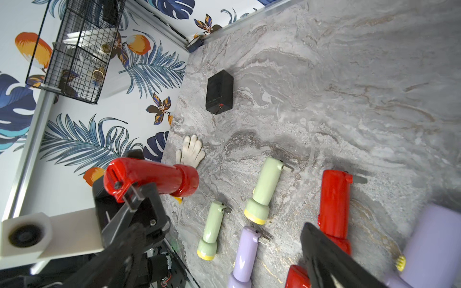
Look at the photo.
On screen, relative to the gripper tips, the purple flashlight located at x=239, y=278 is lower.
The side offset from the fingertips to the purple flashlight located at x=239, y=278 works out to 29 millimeters to the right.
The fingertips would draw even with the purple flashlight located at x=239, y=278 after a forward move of 106 millimeters.
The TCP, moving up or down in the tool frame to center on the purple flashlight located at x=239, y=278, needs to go 273 millimeters down.
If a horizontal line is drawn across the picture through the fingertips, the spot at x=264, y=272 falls below it.
